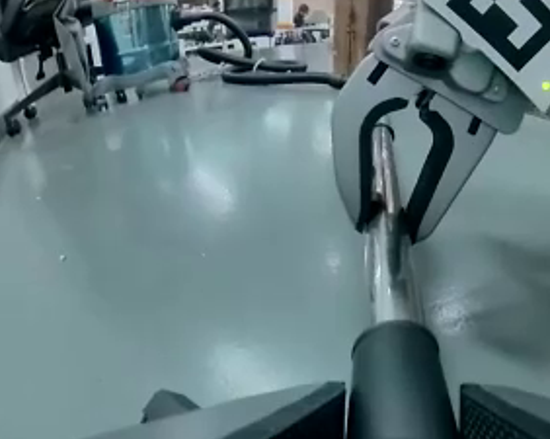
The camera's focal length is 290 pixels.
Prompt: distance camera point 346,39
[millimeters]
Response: approximately 1011 mm

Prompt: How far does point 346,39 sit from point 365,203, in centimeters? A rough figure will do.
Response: approximately 106 cm

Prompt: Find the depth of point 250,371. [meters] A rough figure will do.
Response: approximately 0.20 m

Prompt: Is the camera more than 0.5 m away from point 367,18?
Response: yes

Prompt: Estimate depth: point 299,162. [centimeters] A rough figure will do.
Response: approximately 46 cm

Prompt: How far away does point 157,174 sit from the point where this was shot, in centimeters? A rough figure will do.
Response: approximately 50 cm

